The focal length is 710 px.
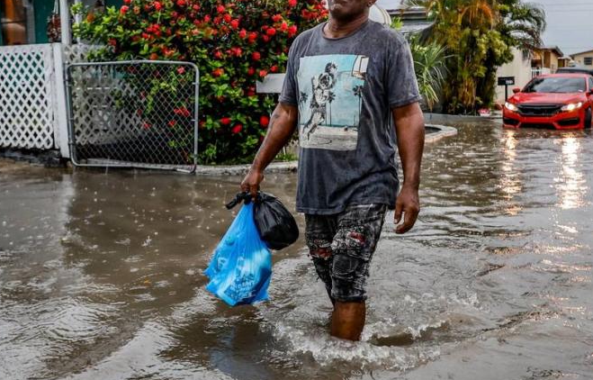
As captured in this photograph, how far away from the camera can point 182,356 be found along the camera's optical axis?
345 cm

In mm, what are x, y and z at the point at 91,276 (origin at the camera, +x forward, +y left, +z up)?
(4777, 1353, -574)

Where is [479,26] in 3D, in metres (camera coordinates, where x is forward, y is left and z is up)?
(23.31, -6.07, 5.43)

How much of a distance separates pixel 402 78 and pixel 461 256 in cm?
240

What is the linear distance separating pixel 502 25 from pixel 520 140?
1242 cm

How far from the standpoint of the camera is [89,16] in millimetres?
9770

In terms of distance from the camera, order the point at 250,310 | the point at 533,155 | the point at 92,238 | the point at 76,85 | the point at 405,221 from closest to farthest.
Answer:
the point at 405,221, the point at 250,310, the point at 92,238, the point at 76,85, the point at 533,155

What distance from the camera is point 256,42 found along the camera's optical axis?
942 centimetres

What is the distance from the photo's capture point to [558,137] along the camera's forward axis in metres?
15.3

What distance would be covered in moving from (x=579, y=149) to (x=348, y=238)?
10.6 meters

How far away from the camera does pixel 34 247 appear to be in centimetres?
561

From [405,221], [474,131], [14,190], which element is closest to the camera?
[405,221]

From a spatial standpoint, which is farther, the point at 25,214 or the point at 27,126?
the point at 27,126

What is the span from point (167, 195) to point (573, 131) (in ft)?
40.8

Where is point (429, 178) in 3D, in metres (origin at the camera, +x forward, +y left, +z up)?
(9.31, -1.76, 0.15)

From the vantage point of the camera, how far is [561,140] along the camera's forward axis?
14.4 meters

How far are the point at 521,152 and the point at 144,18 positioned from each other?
6.87 metres

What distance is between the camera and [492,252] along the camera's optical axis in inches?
210

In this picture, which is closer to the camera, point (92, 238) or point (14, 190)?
point (92, 238)

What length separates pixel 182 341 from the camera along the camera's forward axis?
3.63 m

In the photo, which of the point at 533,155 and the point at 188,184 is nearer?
the point at 188,184

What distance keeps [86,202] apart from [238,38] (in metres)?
3.09

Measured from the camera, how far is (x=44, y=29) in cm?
1491
